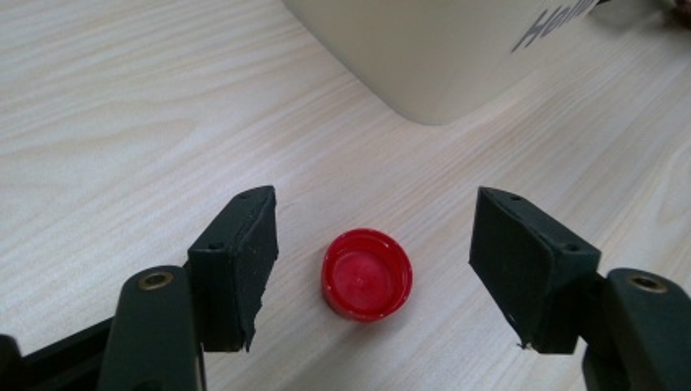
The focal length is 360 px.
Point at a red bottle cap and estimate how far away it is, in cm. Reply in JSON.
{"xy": [367, 272], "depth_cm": 13.3}
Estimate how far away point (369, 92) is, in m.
0.187
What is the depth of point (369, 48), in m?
0.172
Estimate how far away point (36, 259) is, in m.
0.118
